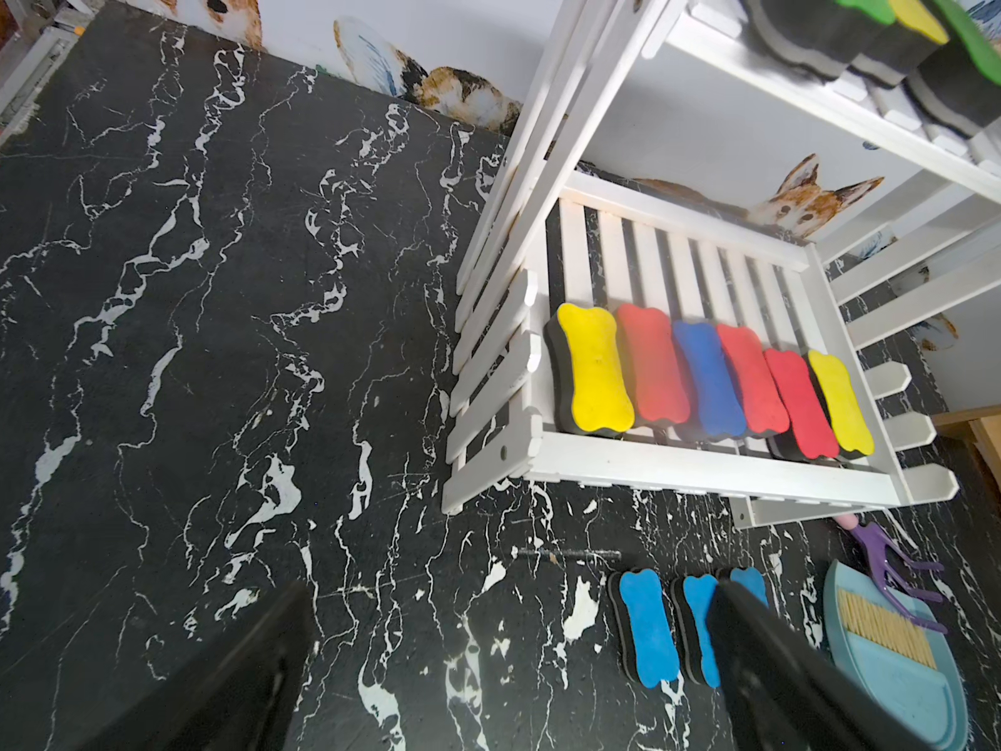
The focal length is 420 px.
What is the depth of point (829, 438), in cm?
26.7
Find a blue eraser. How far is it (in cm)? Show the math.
Pixel: (719, 410)
Endpoints: (707, 323), (712, 439)
Span in the image = √((712 − 707)² + (439 − 323)²) = 116 px
Actual span ≈ 7.2 cm
Depth = focal length × actual span / span in the image = 420 × 7.2 / 116 = 26.1 cm
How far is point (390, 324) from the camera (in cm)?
36.3
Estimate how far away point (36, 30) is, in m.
0.38
